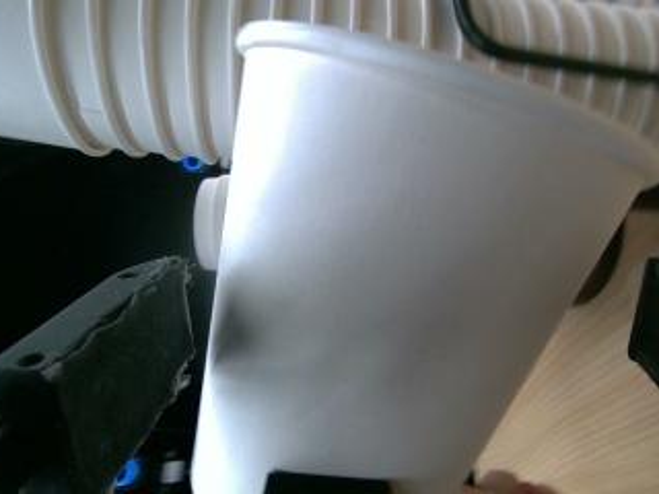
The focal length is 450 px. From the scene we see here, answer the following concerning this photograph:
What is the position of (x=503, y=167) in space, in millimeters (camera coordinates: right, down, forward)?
(20, -9, 50)

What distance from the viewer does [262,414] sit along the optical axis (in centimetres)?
7.4

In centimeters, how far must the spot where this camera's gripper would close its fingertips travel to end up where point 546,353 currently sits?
27.4

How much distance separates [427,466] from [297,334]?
31 millimetres

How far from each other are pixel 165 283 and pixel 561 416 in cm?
32.0

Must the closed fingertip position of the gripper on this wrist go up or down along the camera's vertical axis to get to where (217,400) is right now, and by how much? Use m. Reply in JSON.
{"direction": "down", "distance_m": 0.018}

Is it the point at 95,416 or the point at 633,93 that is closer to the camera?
the point at 95,416

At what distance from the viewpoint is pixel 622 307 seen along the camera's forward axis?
244 millimetres

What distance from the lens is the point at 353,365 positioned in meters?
0.065

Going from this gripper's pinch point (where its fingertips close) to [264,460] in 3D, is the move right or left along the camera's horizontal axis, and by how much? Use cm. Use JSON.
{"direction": "left", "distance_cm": 3.0}

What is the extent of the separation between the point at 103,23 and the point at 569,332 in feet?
1.025

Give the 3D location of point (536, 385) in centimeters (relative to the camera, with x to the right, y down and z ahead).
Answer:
(16.6, 11.2, 34.3)

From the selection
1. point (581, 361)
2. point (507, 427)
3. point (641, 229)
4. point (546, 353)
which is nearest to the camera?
point (641, 229)

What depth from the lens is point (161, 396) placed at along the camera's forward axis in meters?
0.076

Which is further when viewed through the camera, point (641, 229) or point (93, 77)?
point (641, 229)

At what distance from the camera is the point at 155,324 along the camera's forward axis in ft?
0.249

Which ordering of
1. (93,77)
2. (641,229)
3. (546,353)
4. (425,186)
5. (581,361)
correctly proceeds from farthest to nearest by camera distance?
1. (546,353)
2. (581,361)
3. (641,229)
4. (93,77)
5. (425,186)

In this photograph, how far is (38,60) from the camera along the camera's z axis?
0.159 m

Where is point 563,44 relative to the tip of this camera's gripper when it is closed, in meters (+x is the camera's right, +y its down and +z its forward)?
(0.073, -0.089, 0.057)

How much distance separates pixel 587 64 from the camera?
6.35 inches

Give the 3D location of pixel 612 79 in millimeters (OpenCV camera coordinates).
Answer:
(112, -66, 166)

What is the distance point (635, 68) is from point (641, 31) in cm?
2.3

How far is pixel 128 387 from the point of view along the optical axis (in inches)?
2.71

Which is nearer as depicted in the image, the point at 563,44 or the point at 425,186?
the point at 425,186

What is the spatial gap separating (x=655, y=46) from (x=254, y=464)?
21.1 centimetres

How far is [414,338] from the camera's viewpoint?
6.1 centimetres
